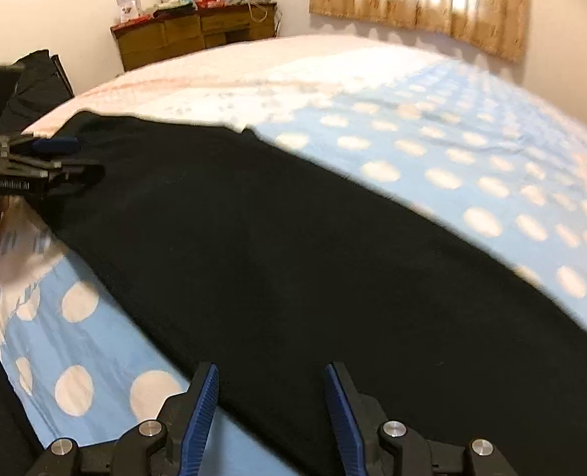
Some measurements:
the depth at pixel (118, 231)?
approx. 18.3 centimetres
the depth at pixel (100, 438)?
approx. 10.5 centimetres
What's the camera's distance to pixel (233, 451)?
approx. 10.5 centimetres
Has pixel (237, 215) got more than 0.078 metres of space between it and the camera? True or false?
true
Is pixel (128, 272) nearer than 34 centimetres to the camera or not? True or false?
true
